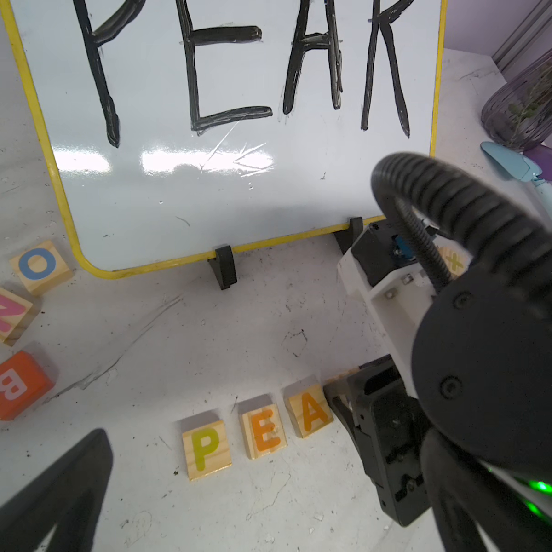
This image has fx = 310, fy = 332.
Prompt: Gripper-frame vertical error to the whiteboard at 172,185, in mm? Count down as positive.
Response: -36

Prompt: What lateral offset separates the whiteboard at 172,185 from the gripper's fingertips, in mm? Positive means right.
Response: -76

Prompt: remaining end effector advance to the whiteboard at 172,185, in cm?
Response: 18

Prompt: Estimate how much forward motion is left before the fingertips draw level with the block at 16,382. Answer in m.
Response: 0.09

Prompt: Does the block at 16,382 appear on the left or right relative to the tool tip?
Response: left

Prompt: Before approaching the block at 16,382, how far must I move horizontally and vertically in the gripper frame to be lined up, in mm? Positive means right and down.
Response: [-166, 63]

